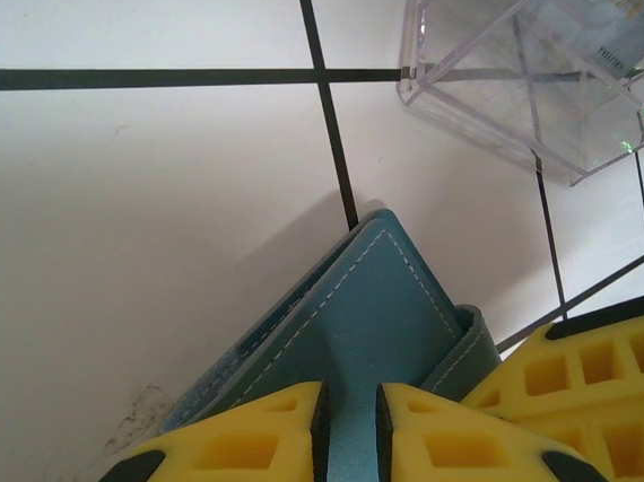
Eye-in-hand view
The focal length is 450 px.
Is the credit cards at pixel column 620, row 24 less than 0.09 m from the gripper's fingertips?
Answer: no
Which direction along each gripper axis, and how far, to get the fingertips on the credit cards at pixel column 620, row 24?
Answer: 0.101 m right, 0.071 m up, 0.117 m forward
